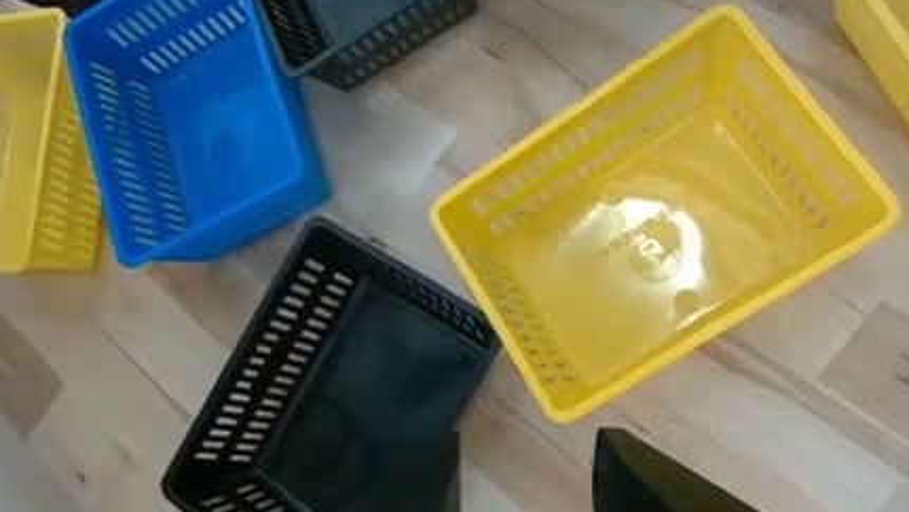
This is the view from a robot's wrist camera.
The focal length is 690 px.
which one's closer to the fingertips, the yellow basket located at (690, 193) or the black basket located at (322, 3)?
yellow basket
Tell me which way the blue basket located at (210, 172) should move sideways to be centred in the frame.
right
